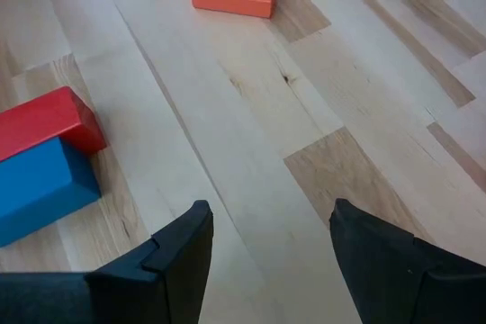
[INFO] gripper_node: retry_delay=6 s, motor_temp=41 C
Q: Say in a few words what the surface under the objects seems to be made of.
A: Light wooden planks
Q: find the forward offset of the blue block at pixel (20,198) from the fingertips along the gripper's pointing direction
Use centimeters. A rough figure will do.
A: 3 cm
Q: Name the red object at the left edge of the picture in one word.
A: Block
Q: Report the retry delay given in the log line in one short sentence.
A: The retry delay is 6 s.
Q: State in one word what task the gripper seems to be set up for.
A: Grasping
Q: Operator question: is the blue block at pixel (20,198) to the gripper's left in this view? Reply YES or NO.
A: YES
